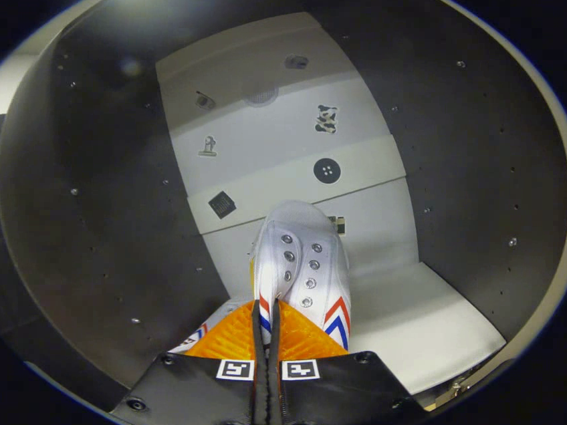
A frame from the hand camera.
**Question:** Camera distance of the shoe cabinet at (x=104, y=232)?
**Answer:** The shoe cabinet at (x=104, y=232) sits about 15.9 centimeters away.

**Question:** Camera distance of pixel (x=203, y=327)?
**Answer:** Pixel (x=203, y=327) sits about 23.4 centimeters away.

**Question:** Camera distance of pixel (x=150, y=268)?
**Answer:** Pixel (x=150, y=268) sits about 20.5 centimeters away.

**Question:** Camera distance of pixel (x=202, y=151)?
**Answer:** Pixel (x=202, y=151) sits about 32.2 centimeters away.

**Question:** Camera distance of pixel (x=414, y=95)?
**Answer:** Pixel (x=414, y=95) sits about 17.0 centimeters away.

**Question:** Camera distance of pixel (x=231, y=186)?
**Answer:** Pixel (x=231, y=186) sits about 32.1 centimeters away.

